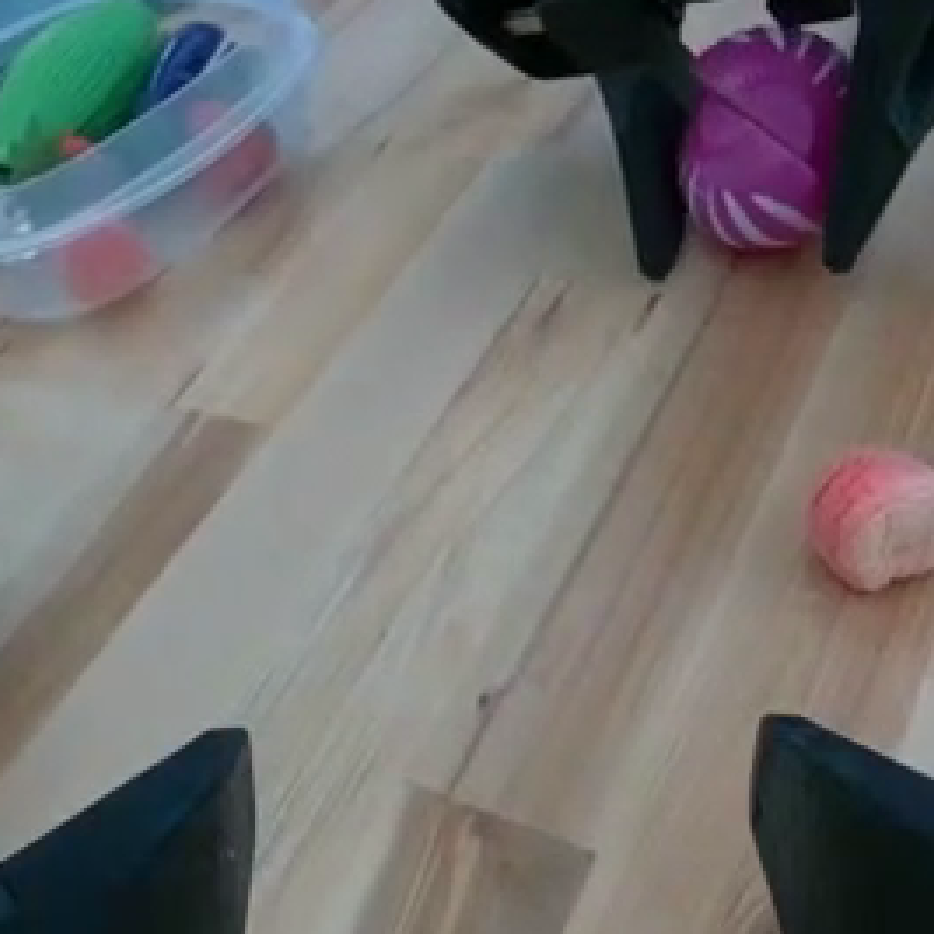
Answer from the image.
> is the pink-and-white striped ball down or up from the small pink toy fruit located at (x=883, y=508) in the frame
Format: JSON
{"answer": "up"}
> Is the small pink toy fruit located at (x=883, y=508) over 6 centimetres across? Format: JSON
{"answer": false}
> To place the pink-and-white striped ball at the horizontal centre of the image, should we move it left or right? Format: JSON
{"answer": "left"}
